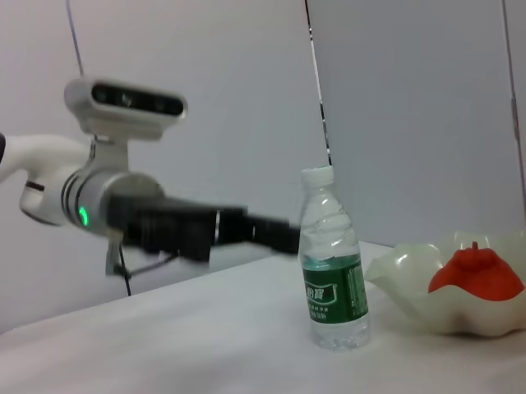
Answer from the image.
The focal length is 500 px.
the bottle breadth (m) = 0.056
the bottle length estimate (m) = 0.176
Euclidean distance the cap located at x=320, y=176 to the bottle located at x=329, y=249 (m) = 0.070
